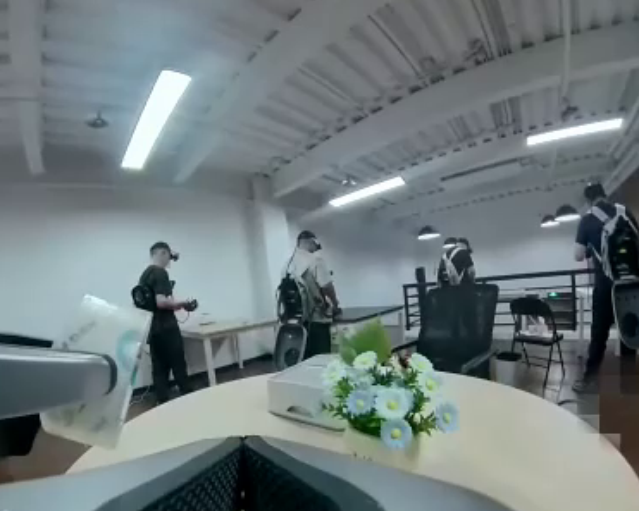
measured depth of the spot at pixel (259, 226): 13.1 feet
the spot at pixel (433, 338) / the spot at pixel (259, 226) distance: 10.0 feet
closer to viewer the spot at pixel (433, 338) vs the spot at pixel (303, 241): the spot at pixel (433, 338)
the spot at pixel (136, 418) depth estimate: 1.5 feet
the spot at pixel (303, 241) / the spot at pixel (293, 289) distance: 1.7 feet
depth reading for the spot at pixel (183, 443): 1.2 feet
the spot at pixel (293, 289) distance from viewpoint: 6.8 feet
